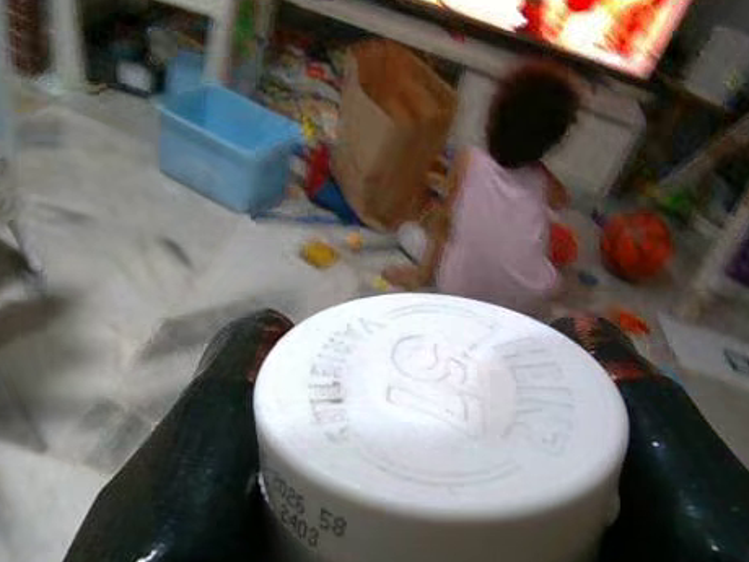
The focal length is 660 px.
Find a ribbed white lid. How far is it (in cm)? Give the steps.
Location: (440, 448)
Opposite edges: (259, 449), (618, 503)
Apparent size = √((618 − 259)² + (503 − 449)²) = 363 px
True size ≈ 3.4 cm
Distance = focal length × true size / apparent size = 660 × 3.4 / 363 = 6.2 cm
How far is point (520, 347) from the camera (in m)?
0.07
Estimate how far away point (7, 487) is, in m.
0.89
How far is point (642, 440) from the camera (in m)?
0.07
